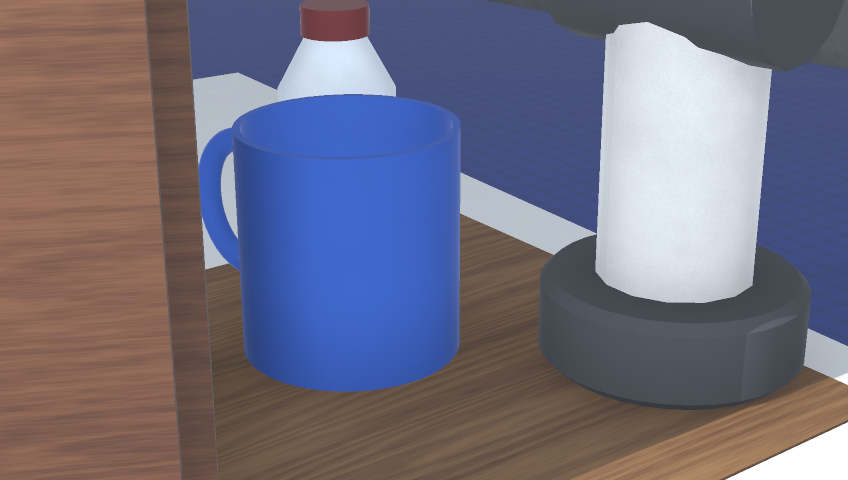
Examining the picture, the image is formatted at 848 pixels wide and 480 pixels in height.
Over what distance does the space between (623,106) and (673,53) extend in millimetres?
29

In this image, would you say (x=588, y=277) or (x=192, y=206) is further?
(x=588, y=277)

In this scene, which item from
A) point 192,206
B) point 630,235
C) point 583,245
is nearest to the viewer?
point 192,206

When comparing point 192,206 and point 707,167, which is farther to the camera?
point 707,167

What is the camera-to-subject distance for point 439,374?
0.533 m

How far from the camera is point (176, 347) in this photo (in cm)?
37.0

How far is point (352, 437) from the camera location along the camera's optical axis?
48.8cm

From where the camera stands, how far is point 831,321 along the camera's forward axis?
6.790 feet

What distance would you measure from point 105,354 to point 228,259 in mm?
232

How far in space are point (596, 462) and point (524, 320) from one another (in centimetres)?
11.8

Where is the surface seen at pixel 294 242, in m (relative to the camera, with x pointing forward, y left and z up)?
(0.502, 0.047, -0.001)

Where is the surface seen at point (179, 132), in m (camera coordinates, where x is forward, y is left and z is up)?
(0.349, 0.062, 0.027)

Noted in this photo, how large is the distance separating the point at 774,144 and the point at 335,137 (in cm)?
246.0

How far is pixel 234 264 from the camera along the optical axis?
581mm

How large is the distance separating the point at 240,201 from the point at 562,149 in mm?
2387

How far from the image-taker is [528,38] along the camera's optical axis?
3.826 meters

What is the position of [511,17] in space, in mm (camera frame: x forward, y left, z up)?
(4083, -260, 660)

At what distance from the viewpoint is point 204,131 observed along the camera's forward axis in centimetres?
84.2

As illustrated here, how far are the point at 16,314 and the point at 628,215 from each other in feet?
0.798

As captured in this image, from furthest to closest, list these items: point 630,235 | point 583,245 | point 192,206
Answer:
1. point 583,245
2. point 630,235
3. point 192,206

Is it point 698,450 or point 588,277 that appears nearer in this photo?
point 698,450

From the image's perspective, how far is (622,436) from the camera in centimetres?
48.8

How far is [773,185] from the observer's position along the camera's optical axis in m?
2.654
